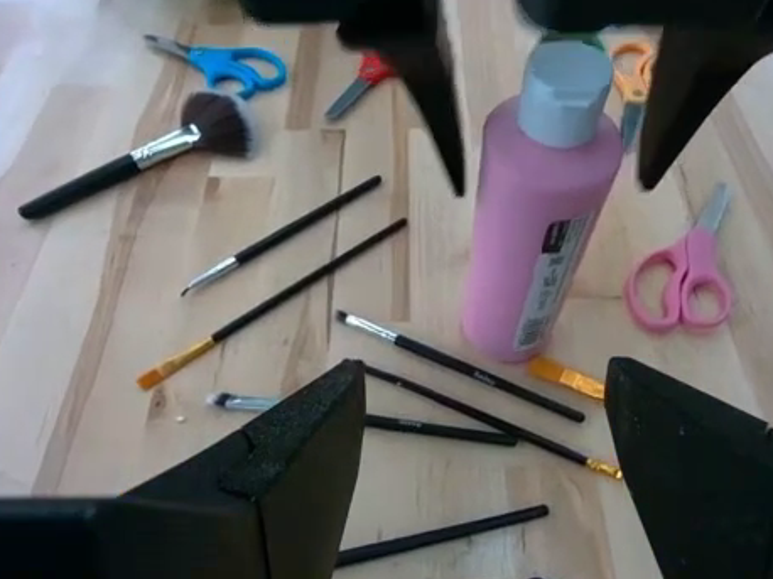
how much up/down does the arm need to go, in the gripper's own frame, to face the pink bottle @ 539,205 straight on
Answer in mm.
17 up

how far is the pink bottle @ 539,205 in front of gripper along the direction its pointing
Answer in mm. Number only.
91

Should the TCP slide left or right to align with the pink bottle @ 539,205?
right

